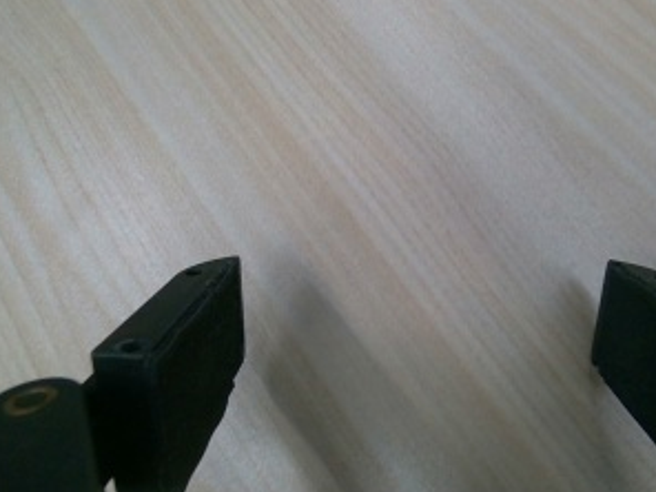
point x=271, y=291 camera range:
11.5cm.
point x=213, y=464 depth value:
11.1cm.
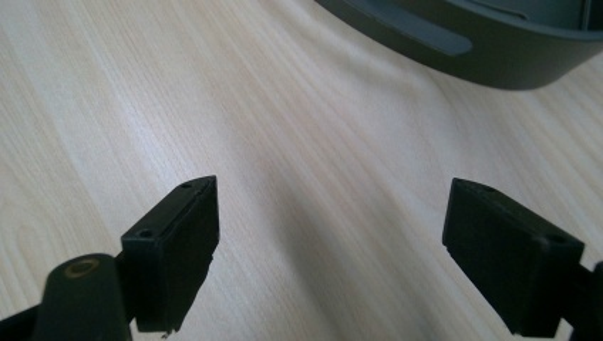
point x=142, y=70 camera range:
14.4cm.
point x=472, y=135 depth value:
13.1cm.
